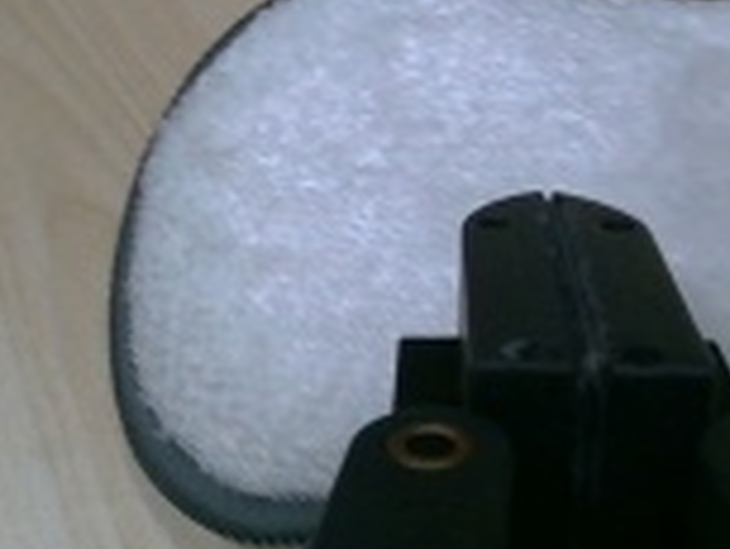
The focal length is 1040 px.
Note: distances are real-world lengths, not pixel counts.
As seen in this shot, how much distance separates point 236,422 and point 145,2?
0.09 meters

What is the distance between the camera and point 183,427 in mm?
151

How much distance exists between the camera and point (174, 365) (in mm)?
155

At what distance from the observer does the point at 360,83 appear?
0.544 ft

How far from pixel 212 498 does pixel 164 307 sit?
31 mm

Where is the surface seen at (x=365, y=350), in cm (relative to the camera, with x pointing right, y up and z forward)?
(0.0, -1.0, 14.3)

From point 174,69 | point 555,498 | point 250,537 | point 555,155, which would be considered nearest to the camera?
point 555,498

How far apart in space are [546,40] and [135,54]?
0.08 meters

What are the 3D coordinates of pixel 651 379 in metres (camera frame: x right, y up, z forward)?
(0.021, -0.008, 0.075)

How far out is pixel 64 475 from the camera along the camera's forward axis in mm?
155

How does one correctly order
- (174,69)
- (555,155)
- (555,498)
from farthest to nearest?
1. (174,69)
2. (555,155)
3. (555,498)

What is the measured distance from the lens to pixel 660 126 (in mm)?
156

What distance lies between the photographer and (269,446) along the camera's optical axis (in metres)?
0.14

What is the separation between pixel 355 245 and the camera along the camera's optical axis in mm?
156

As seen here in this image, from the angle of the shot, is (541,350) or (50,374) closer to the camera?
(541,350)

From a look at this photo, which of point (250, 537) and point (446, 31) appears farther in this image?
point (446, 31)

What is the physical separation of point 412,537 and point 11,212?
0.445 ft

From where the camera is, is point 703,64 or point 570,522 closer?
point 570,522

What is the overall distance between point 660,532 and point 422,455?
0.02m

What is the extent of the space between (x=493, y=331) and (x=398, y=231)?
0.242 feet

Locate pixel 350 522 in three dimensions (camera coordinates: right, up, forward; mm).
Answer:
(-1, -15, 65)

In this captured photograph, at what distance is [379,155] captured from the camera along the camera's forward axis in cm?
16.1

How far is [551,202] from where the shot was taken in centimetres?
11.3
